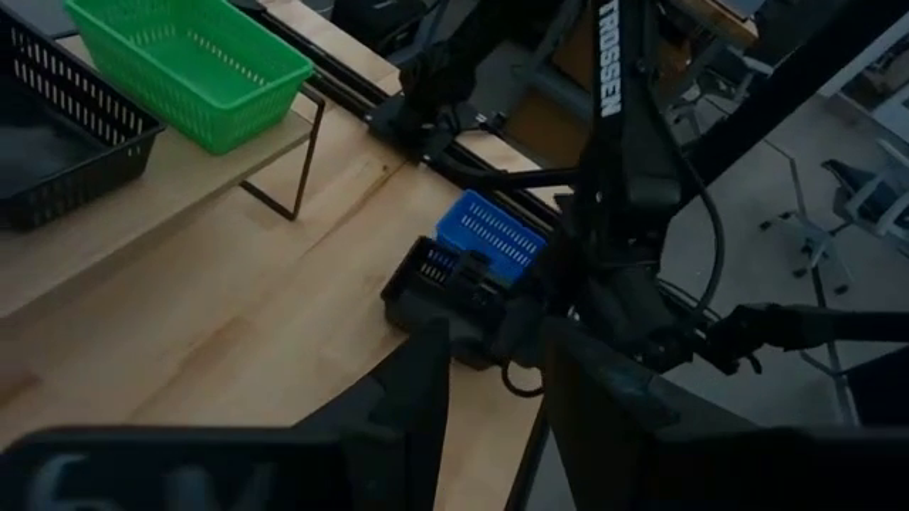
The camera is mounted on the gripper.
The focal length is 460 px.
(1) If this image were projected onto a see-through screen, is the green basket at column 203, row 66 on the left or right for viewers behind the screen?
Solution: right
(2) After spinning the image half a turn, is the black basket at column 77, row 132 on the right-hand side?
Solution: yes
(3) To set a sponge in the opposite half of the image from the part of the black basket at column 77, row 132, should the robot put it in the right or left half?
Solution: right
